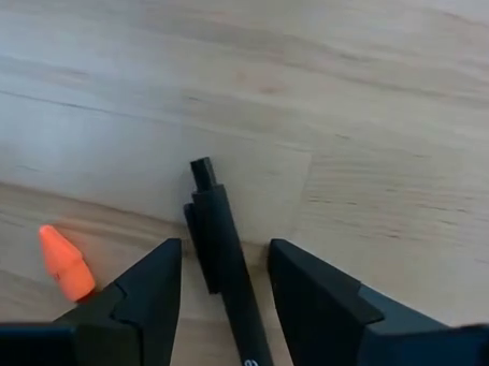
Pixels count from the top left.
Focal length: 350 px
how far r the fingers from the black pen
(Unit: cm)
0.6 cm
